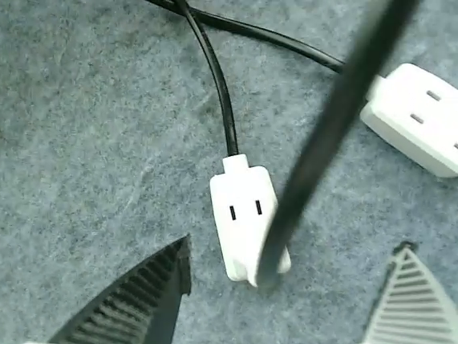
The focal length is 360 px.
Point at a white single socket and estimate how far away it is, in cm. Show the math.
Position in the image: (246, 218)
Opposite edges: (237, 155), (255, 274)
Span in the image = √((255 - 237)² + (274 - 155)²) = 120 px
Actual span ≈ 5.5 cm
Depth = focal length · actual span / span in the image = 360 · 5.5 / 120 = 16.5 cm
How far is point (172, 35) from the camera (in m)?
0.192
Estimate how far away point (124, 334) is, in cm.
8.6
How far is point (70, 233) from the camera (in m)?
0.195
